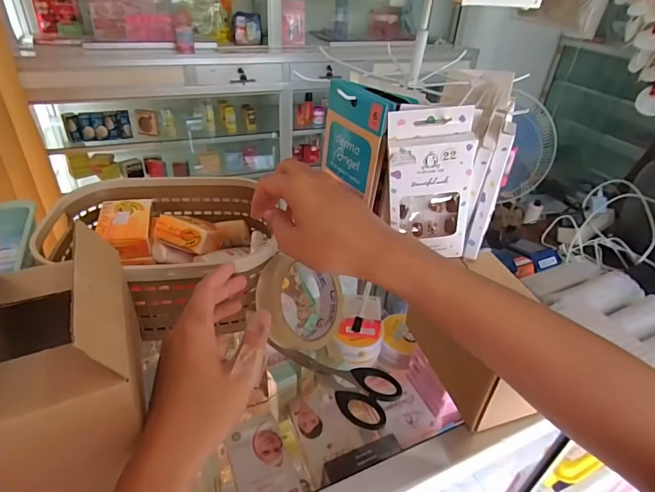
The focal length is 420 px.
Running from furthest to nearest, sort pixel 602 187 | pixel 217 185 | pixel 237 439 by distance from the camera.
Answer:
pixel 602 187 → pixel 237 439 → pixel 217 185

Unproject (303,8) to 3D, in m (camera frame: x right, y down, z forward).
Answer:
(-0.101, -0.977, 1.719)

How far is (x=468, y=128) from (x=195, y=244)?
277 millimetres

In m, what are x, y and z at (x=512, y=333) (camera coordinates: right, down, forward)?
(0.109, 0.051, 0.246)

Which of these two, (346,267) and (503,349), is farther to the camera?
(346,267)

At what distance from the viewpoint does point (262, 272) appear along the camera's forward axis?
386mm

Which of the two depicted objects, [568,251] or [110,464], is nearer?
[110,464]

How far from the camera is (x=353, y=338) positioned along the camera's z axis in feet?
1.987

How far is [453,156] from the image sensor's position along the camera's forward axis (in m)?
0.337

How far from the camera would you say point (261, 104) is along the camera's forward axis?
83.09 inches

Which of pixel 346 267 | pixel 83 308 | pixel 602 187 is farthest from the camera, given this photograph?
pixel 602 187

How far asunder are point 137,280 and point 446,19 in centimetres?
206.5

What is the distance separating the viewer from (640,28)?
897 millimetres

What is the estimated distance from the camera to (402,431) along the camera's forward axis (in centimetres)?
54.8

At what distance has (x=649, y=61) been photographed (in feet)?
3.034

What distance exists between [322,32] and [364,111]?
186.8 cm

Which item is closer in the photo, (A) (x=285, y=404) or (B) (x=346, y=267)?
(B) (x=346, y=267)

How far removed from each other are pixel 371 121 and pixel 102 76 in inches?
61.11

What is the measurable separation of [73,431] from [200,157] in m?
2.664

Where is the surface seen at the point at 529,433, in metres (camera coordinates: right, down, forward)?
(0.153, 0.142, 0.316)

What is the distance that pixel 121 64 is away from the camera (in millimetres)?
1551

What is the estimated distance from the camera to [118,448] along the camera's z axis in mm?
256

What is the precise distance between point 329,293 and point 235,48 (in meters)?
1.641
